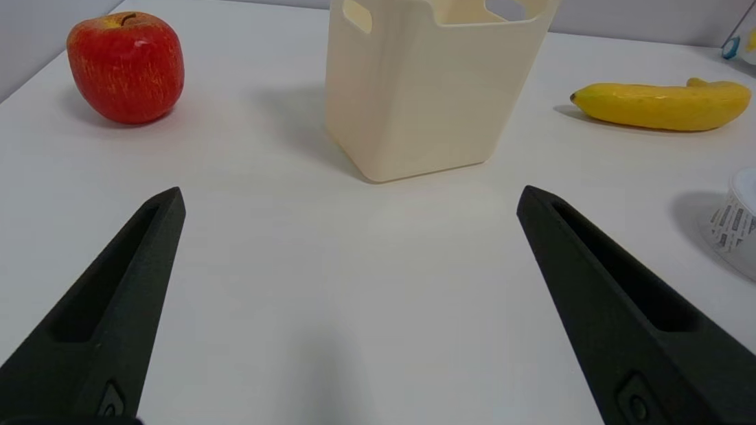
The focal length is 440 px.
Jaw opening for the apple near (123, 44)?
(A) 4 cm
(B) 8 cm
B
Could you estimate how far the apple near (123, 44) is from the camera?
(A) 30 cm
(B) 60 cm
(C) 15 cm
(D) 123 cm
A
